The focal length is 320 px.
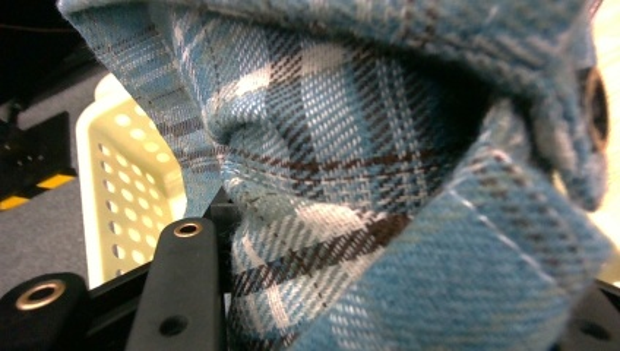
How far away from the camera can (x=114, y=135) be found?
0.22 meters

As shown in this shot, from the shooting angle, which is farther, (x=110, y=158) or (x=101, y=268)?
(x=110, y=158)

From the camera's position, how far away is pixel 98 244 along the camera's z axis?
162 mm

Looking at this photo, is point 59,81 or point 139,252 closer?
point 139,252

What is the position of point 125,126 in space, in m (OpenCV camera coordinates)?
(-0.130, -0.035, 0.222)

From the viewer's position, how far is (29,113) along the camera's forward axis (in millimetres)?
1310

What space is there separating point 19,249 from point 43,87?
725 mm

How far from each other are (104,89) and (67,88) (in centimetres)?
132.6

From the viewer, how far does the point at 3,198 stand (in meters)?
1.07

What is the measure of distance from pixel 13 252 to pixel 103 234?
1.18 meters

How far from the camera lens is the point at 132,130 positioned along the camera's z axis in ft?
0.74

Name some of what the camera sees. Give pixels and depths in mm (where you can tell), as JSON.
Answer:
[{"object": "basket", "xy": [125, 182], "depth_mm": 213}, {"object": "plaid shirt", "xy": [380, 168]}]

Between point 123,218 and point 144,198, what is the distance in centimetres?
3.3

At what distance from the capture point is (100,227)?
0.554 feet

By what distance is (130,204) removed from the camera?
205 millimetres

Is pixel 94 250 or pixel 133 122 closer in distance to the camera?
pixel 94 250

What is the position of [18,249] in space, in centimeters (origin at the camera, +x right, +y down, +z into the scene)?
(-92.2, 23.2, 99.6)

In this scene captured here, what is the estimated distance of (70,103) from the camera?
130.7cm
